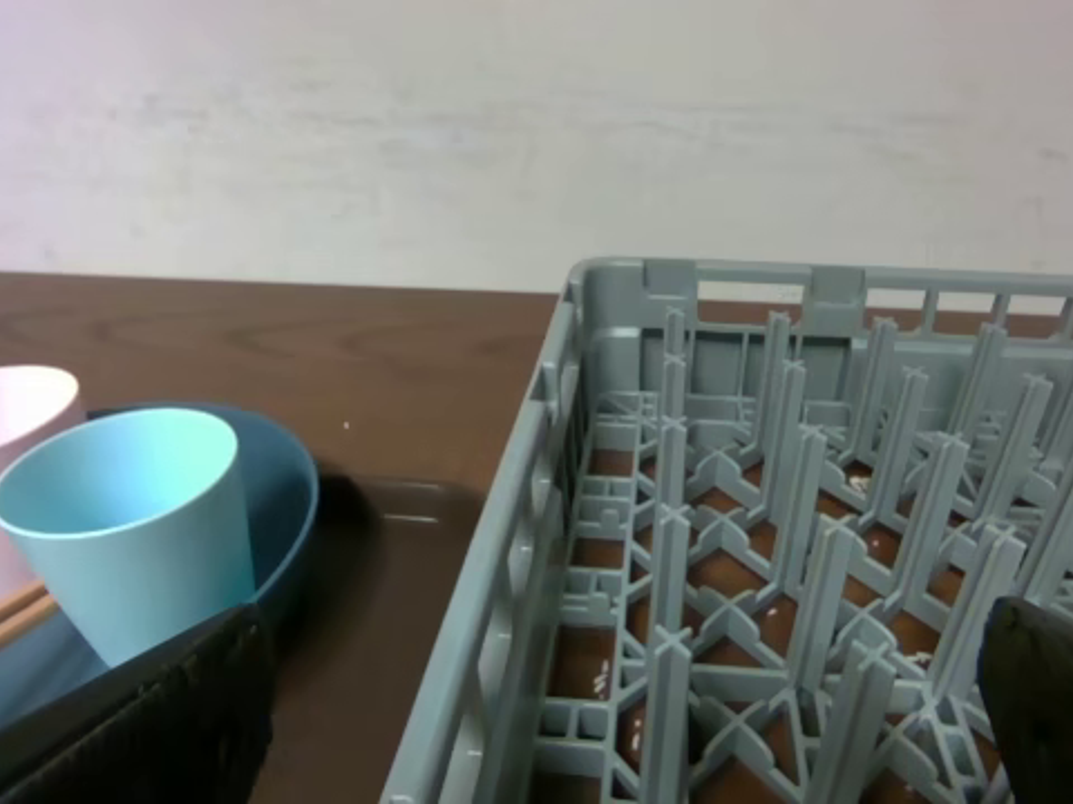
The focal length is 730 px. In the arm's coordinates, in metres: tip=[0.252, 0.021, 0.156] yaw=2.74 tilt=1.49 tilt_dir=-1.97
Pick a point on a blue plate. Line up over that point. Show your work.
Blue plate: at (48, 662)
Going straight down, the gripper lands: below the picture
Offset right in the picture ≈ -0.227 m
Offset up in the picture ≈ 0.131 m
Picture right, in the arm's axes = (cos(yaw), sin(yaw)) = (cos(2.74), sin(2.74)) = (-0.920, 0.391)
Picture up, in the arm's axes = (-sin(yaw), cos(yaw)) = (-0.391, -0.920)
Move = offset right · picture right + offset up · picture up = -0.227 · (-0.920, 0.391) + 0.131 · (-0.391, -0.920) = (0.158, -0.209) m
Goal = tip + move = (0.252, 0.021) + (0.158, -0.209) = (0.410, -0.188) m
Length of the move = √(0.158² + (-0.209)²) = 0.262 m
Lined up before moving (within 0.02 m)? 0.262 ≥ 0.02, so no
